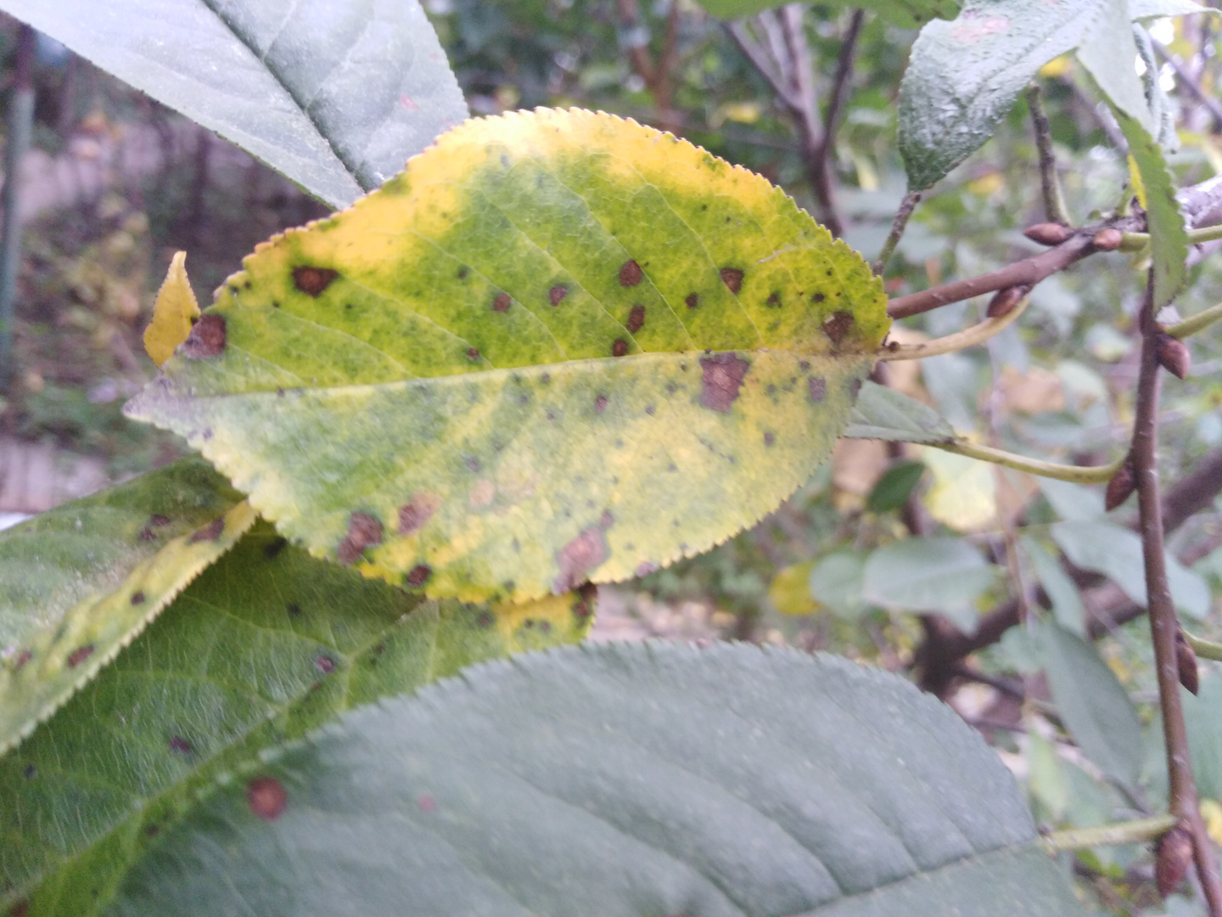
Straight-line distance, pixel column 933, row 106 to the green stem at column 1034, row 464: 5.5 cm.
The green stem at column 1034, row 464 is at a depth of 13.0 cm.
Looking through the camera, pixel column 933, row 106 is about 10.4 cm away.
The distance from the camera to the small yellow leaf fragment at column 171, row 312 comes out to 10.2 cm.
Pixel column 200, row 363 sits 8.7 cm from the camera.
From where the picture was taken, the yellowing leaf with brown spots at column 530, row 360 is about 9.9 cm away.
